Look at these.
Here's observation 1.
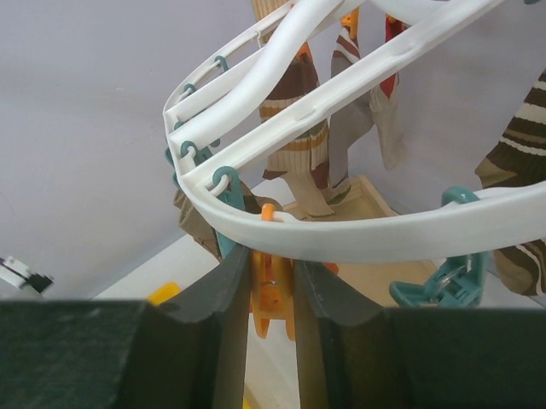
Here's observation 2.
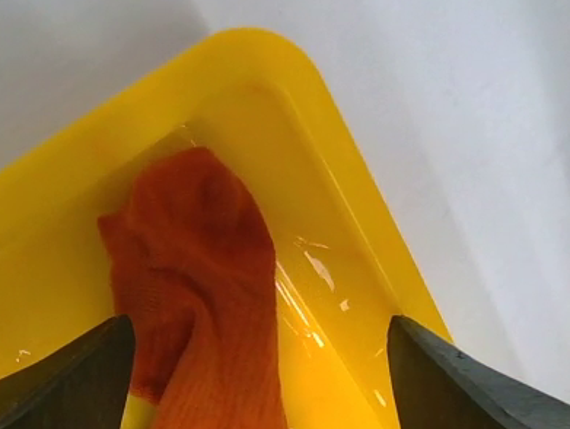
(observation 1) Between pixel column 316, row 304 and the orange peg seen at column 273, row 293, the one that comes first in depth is pixel column 316, row 304.
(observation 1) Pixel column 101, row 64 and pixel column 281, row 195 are 448 millimetres apart.
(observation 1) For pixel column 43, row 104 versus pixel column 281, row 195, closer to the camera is pixel column 43, row 104.
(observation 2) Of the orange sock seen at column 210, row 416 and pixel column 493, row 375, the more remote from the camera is the orange sock seen at column 210, row 416.
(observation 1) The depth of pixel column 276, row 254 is 121 millimetres.
